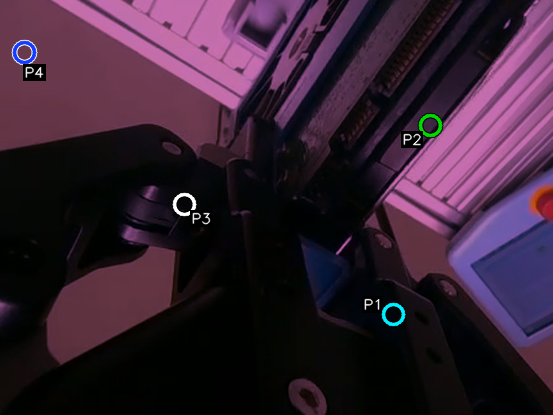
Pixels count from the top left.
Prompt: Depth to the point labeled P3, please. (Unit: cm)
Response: About 10.2 cm.

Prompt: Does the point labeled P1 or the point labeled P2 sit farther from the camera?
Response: The point labeled P2.

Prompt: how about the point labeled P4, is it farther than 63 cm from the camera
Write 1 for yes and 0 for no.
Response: 1

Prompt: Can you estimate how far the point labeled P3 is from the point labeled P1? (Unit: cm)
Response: About 4.7 cm.

